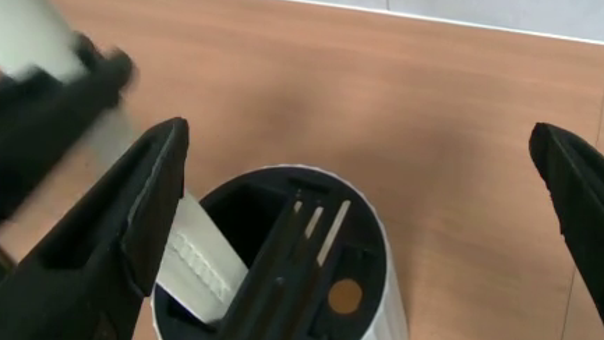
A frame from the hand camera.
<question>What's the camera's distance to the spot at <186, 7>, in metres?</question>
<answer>Depth: 0.858m.</answer>
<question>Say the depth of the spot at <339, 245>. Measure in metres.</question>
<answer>0.284m or so.</answer>
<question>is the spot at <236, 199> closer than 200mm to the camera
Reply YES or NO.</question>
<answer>NO</answer>
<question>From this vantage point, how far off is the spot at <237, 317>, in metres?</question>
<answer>0.273m or so.</answer>
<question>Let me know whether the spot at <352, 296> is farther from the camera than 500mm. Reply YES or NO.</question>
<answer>NO</answer>
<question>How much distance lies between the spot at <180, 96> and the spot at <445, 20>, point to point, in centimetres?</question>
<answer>I get 42.8cm.</answer>
